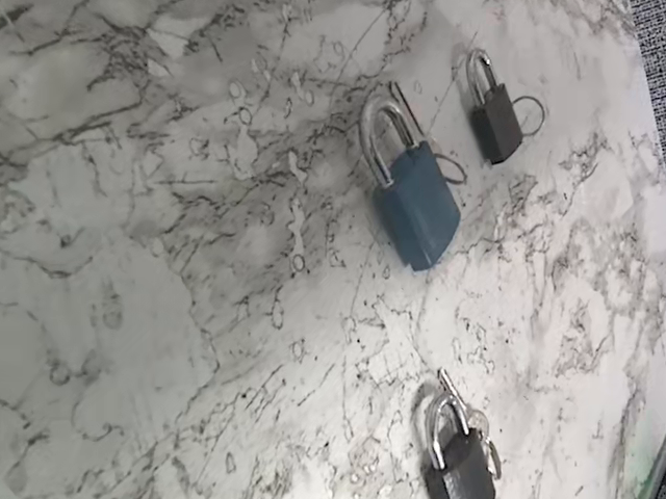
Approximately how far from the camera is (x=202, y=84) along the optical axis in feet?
0.688

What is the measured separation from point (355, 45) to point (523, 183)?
0.479 feet

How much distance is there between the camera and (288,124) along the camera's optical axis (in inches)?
9.29

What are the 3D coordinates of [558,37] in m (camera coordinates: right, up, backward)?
(0.150, 0.130, -0.446)

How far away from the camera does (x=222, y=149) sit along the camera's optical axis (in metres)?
0.213

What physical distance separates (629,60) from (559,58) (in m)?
0.166

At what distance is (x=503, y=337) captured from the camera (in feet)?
1.090

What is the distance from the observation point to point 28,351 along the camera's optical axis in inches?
6.36

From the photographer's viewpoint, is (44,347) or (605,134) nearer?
(44,347)

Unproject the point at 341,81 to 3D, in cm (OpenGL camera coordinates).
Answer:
(0.5, 5.9, -26.2)

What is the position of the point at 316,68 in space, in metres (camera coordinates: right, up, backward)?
(-0.004, 0.061, -0.252)

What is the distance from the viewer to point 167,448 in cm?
18.5

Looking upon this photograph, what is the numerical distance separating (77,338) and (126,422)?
2.3cm

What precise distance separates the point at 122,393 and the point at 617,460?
35.1 cm

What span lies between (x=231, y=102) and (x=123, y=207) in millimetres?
52

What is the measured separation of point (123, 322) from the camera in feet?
0.593

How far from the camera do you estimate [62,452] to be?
165 millimetres

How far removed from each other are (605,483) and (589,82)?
0.252 metres

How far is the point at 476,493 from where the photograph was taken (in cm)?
27.5
